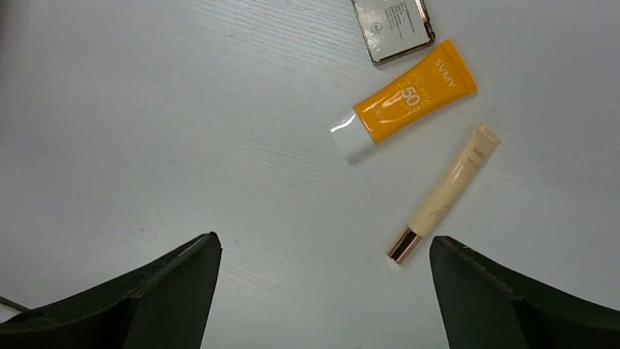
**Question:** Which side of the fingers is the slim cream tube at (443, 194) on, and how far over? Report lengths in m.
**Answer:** From here, 0.091 m to the right.

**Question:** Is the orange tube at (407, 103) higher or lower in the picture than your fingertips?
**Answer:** The orange tube at (407, 103) is higher in the picture.

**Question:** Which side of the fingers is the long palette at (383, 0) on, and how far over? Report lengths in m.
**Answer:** From here, 0.046 m to the right.

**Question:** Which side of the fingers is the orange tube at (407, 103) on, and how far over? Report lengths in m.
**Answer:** From here, 0.063 m to the right.

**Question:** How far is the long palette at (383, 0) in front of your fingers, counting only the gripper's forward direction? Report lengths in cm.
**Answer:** I'd say 23.3 cm.

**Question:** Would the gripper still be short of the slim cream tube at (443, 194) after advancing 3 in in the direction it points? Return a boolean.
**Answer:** true

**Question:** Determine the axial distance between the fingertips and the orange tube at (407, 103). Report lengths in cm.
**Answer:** That'd be 16.7 cm.

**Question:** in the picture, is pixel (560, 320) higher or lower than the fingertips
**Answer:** Pixel (560, 320) is lower in the picture.

